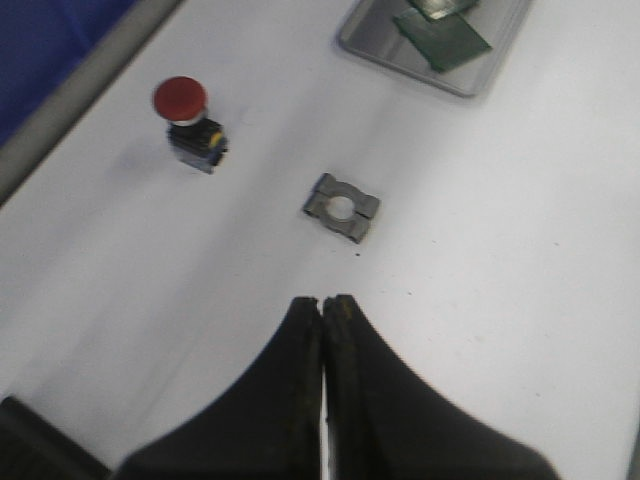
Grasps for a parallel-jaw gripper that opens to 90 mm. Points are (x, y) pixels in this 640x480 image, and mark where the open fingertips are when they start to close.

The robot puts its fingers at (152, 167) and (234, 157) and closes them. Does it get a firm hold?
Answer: No

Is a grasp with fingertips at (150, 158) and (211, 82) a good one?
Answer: Yes

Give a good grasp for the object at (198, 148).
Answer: [[151, 136], [226, 110]]

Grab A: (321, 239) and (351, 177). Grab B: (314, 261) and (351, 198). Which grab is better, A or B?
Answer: A

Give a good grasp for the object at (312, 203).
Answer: [[322, 241], [359, 179]]

